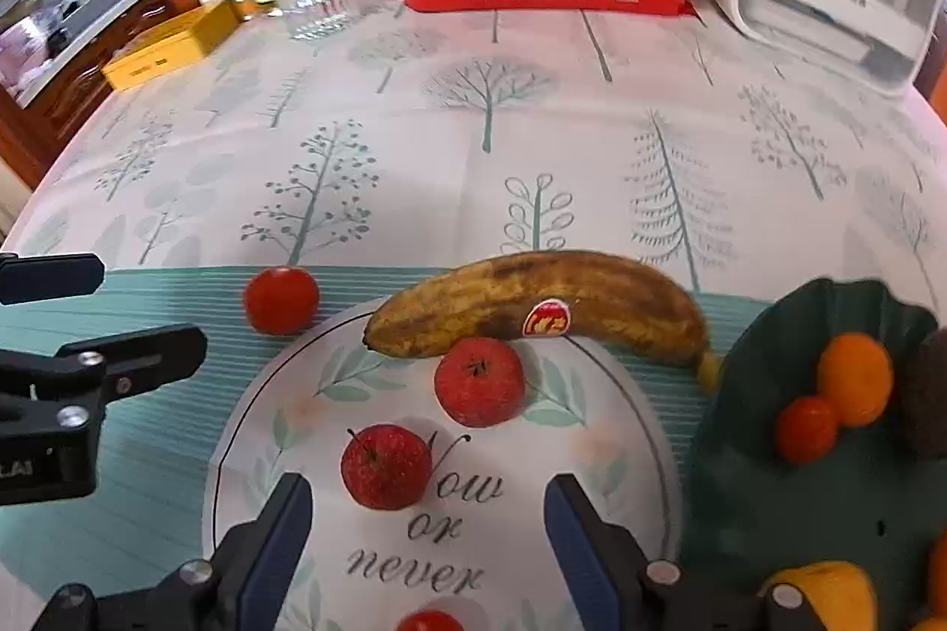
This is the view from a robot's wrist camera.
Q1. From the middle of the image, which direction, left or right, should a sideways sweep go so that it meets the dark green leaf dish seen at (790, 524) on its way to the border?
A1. right

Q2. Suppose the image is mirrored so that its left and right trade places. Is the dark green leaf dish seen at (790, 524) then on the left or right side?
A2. left

